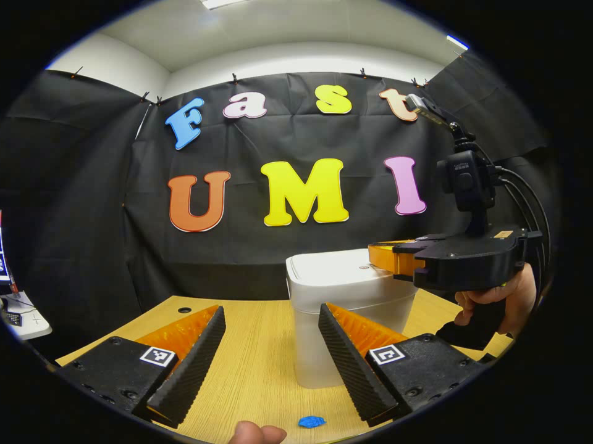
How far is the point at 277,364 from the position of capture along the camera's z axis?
0.310 metres

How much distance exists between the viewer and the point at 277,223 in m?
0.728

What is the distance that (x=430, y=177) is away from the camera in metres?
0.732

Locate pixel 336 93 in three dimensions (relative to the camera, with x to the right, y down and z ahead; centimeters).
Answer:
(22.0, -72.8, 77.4)

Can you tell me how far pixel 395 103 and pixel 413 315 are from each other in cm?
106.7

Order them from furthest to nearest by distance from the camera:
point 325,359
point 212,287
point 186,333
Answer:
point 212,287, point 325,359, point 186,333

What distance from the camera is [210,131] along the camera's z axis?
2.440ft

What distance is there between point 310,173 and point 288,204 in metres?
0.162

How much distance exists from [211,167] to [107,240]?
0.588m

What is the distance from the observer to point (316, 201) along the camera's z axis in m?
0.741

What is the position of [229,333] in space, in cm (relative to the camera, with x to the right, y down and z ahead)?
(-17.2, 34.1, 42.9)

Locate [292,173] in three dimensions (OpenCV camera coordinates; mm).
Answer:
(-13, -213, 743)

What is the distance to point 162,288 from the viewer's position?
66.9cm

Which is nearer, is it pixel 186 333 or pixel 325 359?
pixel 186 333

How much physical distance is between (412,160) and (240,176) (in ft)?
2.451

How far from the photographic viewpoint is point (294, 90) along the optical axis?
757mm

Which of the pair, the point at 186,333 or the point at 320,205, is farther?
the point at 320,205

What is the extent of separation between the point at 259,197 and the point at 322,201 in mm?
242

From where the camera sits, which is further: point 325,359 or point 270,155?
point 270,155

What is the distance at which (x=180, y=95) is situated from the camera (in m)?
0.735

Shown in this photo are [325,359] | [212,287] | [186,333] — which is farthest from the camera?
[212,287]

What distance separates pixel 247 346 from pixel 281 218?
1.663ft

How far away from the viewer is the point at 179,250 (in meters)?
0.681
